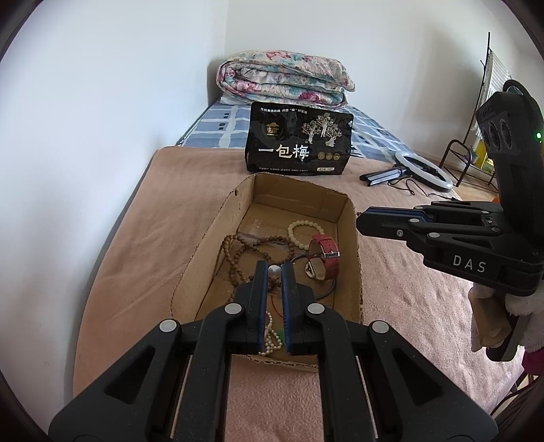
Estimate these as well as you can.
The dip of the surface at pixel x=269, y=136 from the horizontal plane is 67 degrees.
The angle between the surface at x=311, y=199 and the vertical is 8 degrees.
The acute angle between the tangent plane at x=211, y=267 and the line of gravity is 12 degrees.
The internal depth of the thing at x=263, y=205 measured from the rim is 5.5 cm.
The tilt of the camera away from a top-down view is 46 degrees.
